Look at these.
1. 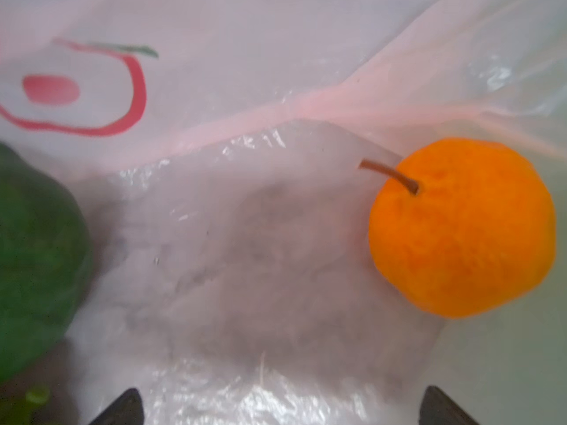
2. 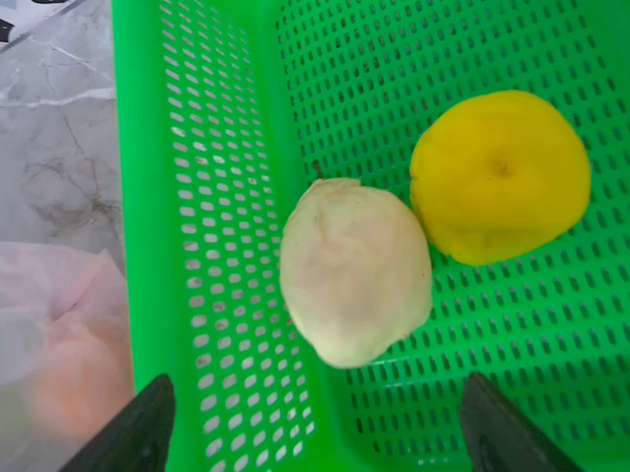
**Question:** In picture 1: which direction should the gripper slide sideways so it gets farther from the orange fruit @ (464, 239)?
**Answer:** Left.

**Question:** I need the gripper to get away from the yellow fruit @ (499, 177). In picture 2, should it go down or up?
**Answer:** Down.

